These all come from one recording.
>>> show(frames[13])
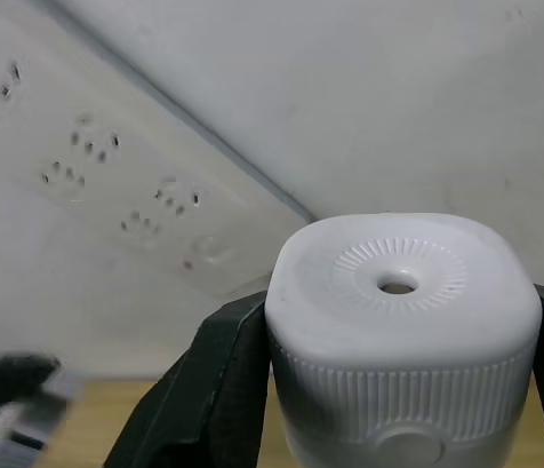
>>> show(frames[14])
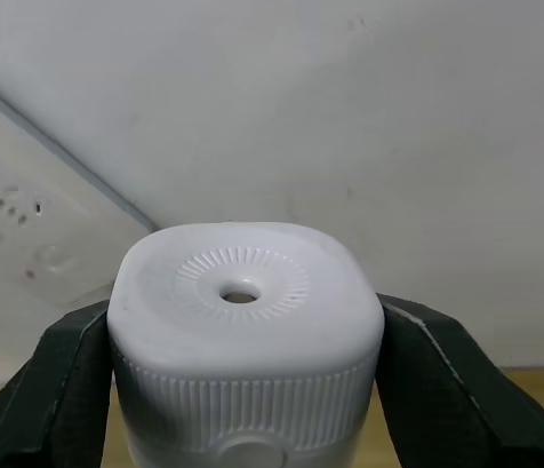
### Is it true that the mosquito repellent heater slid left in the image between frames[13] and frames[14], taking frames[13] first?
Yes.

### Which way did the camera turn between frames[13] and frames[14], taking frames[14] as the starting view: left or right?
Left.

